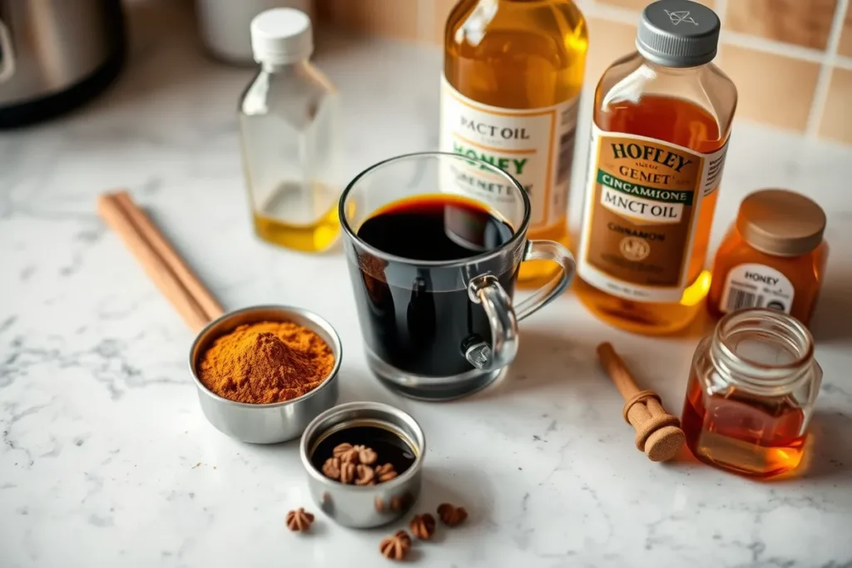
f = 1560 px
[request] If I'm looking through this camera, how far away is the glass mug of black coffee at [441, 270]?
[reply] The camera is separated from the glass mug of black coffee at [441, 270] by 67 cm.
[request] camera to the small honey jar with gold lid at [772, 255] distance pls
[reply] In camera coordinates, the small honey jar with gold lid at [772, 255] has a depth of 72 cm.
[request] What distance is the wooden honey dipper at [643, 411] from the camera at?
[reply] The estimated depth of the wooden honey dipper at [643, 411] from the camera is 69 cm.
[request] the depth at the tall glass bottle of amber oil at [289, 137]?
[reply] From the viewpoint of this photo, the tall glass bottle of amber oil at [289, 137] is 82 cm away.
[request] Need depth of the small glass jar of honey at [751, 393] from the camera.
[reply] The estimated depth of the small glass jar of honey at [751, 393] from the camera is 66 cm.
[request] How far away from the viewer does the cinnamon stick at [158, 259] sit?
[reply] The cinnamon stick at [158, 259] appears at a camera distance of 79 cm.
